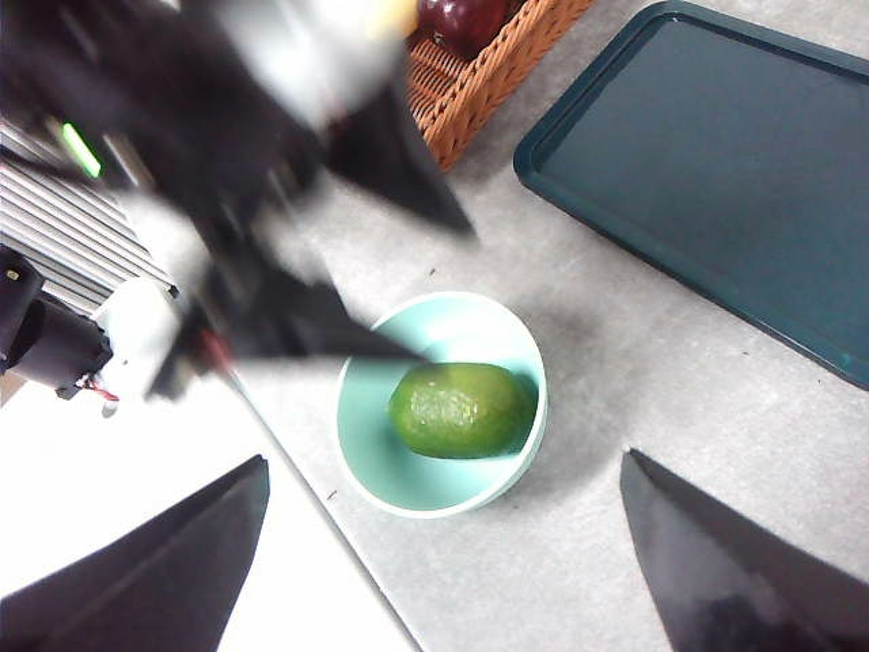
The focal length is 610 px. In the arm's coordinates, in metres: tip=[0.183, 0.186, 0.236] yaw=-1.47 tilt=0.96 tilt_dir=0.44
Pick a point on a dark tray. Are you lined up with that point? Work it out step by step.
Dark tray: pixel (708, 143)
Where the gripper would land if lowered vertically: (634, 587)
Gap right in the picture ~ 0.080 m
Gap up in the picture ~ 0.242 m
Picture right, in the arm's axes = (cos(yaw), sin(yaw)) = (cos(-1.47), sin(-1.47)) = (0.101, -0.995)
Picture up, in the arm's axes = (-sin(yaw), cos(yaw)) = (0.995, 0.101)
Move = gap right * picture right + gap up * picture up = 0.080 * (0.101, -0.995) + 0.242 * (0.995, 0.101) = (0.249, -0.055) m
Target = tip + move = (0.183, 0.186) + (0.249, -0.055) = (0.432, 0.131) m
Length of the move = sqrt(0.249**2 + (-0.055)**2) = 0.255 m
Lined up (within 0.02 m)? 0.255 >= 0.02, so no
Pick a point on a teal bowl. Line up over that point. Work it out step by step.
Teal bowl: pixel (451, 326)
Where the gripper would land if lowered vertically: (634, 587)
Gap right in the picture ~ -0.081 m
Gap up in the picture ~ 0.142 m
Picture right, in the arm's axes = (cos(yaw), sin(yaw)) = (cos(-1.47), sin(-1.47)) = (0.101, -0.995)
Picture up, in the arm's axes = (-sin(yaw), cos(yaw)) = (0.995, 0.101)
Move = gap right * picture right + gap up * picture up = -0.081 * (0.101, -0.995) + 0.142 * (0.995, 0.101) = (0.133, 0.095) m
Target = tip + move = (0.183, 0.186) + (0.133, 0.095) = (0.316, 0.281) m
Length of the move = sqrt(0.133**2 + 0.095**2) = 0.163 m
Lined up to begin with (within 0.02 m)? 0.163 >= 0.02, so no
